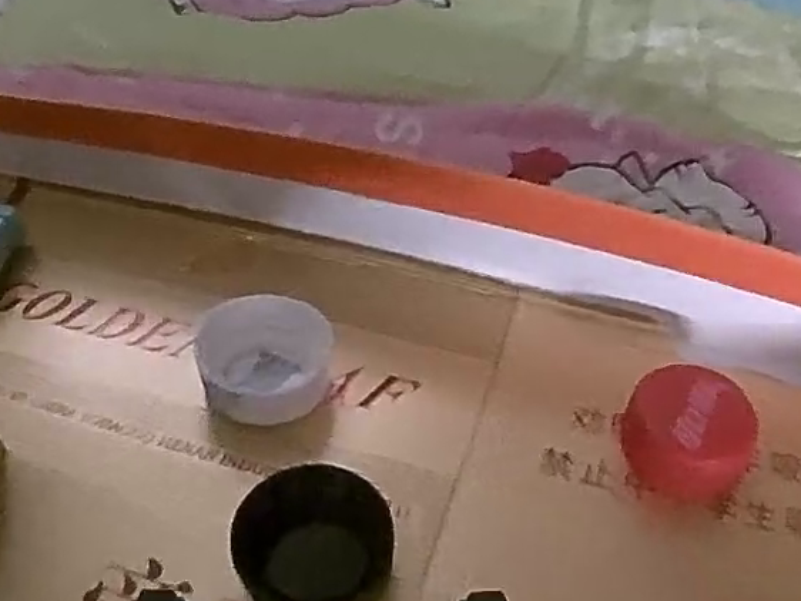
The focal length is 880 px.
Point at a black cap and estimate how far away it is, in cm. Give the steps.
Pixel: (309, 540)
Opposite edges: (230, 541), (394, 541)
Apparent size = 394 - 230 = 164 px
Real size ≈ 3.0 cm
Distance from the camera = focal length · real size / apparent size = 880 · 3.0 / 164 = 16.1 cm
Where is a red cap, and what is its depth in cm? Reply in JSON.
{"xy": [689, 423], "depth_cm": 17.5}
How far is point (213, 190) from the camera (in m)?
0.228
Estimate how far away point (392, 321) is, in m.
0.211
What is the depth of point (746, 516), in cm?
17.2
